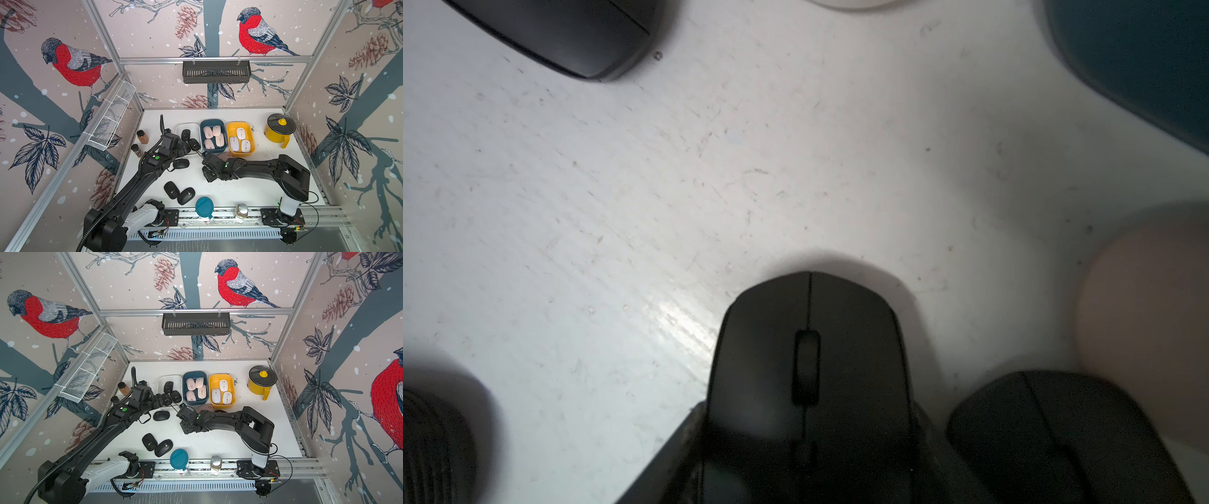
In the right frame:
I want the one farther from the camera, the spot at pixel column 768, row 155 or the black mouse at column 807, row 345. spot at pixel column 768, row 155
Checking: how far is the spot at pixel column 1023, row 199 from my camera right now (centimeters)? 9.6
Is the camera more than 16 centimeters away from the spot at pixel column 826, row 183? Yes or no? no
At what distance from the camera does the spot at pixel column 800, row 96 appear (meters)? 0.103
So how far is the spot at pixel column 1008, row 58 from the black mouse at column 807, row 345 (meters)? 0.108
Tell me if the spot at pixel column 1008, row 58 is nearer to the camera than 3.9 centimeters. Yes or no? no
